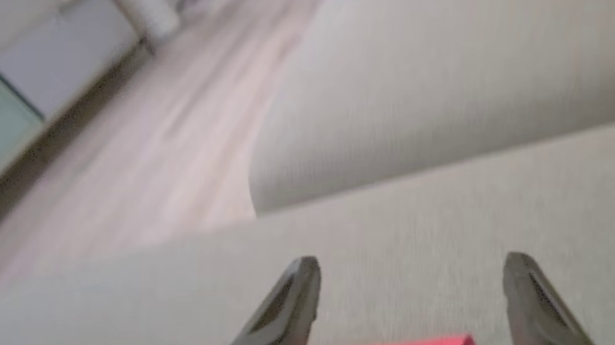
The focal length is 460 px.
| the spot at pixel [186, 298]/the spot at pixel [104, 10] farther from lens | the spot at pixel [104, 10] |
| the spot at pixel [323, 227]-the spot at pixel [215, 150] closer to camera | the spot at pixel [323, 227] |
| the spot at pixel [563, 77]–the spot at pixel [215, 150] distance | 1310 mm |
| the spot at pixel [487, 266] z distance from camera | 271 mm |
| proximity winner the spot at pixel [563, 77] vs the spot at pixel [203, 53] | the spot at pixel [563, 77] |
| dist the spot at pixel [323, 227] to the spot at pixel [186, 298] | 134 mm |
